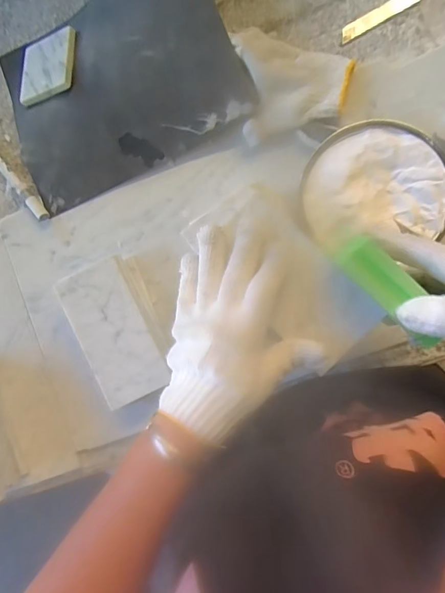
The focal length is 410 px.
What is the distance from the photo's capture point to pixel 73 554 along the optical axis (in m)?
0.30

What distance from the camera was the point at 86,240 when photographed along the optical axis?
0.50 m

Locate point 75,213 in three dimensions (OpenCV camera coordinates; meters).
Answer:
(-0.177, -0.100, 0.494)

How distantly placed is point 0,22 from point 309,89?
400 mm

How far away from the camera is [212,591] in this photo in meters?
0.16

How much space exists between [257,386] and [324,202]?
20.1cm

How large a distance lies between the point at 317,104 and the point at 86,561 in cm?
46.7

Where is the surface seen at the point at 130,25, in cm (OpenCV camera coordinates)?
(-10.0, -29.6, 44.8)

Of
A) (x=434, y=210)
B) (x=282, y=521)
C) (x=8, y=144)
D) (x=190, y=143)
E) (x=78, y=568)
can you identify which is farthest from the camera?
(x=8, y=144)

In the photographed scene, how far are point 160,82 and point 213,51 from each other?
6.5cm

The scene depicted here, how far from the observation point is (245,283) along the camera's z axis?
0.34 m

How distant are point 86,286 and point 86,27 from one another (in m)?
0.30

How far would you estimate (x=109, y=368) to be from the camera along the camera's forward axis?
0.44 metres

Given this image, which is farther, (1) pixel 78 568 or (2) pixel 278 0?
(2) pixel 278 0

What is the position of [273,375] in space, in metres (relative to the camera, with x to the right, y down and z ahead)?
(0.041, 0.064, 0.328)

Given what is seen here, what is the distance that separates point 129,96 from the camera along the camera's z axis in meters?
0.46

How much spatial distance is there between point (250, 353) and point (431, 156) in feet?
0.91

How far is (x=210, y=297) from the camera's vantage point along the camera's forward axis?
340 mm

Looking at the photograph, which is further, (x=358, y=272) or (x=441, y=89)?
(x=441, y=89)

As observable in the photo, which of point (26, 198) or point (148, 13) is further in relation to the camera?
point (26, 198)

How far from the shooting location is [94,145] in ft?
1.54

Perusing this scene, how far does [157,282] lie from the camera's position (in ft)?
1.59

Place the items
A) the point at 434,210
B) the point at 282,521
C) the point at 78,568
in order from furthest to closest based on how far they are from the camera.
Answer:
the point at 434,210
the point at 78,568
the point at 282,521
